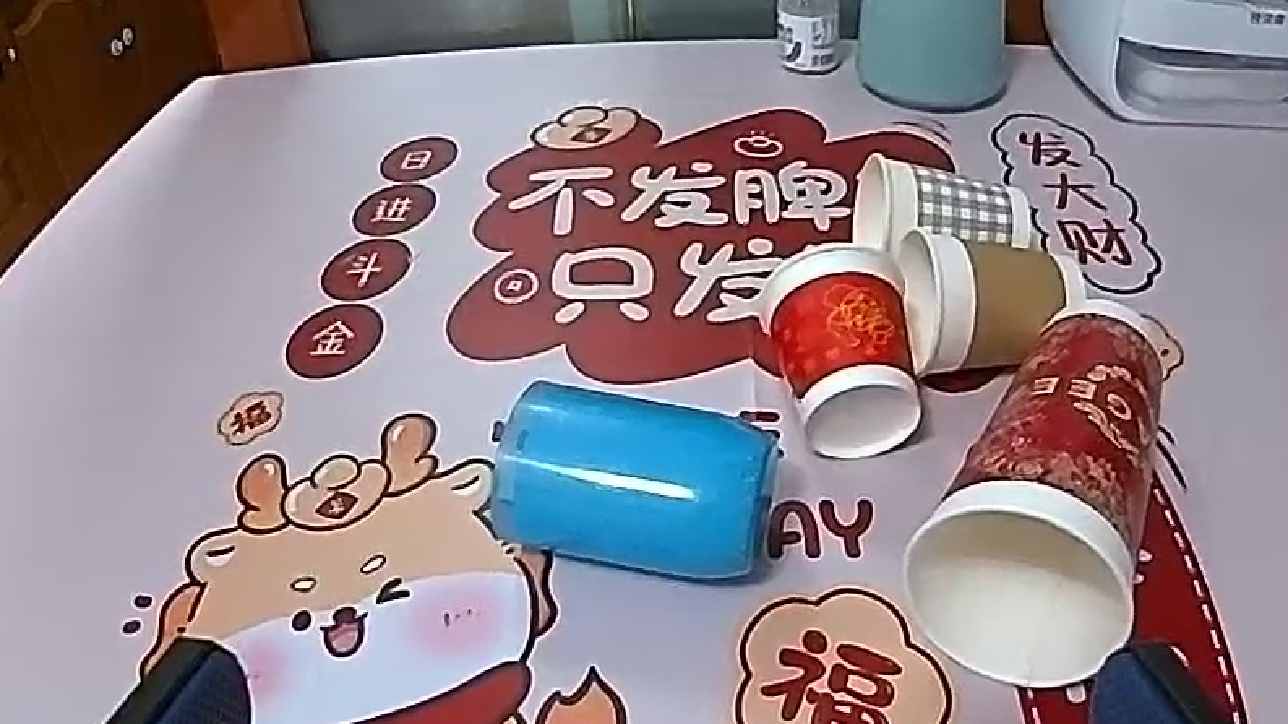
If you walked around to the far side and faced the camera, would the blue cup at 605,479 be on your right or left relative to the tall red patterned paper cup at 1021,573?
Right

To remove the tall red patterned paper cup at 1021,573 from the shot by discarding one half, left or right, which half goes?
Right

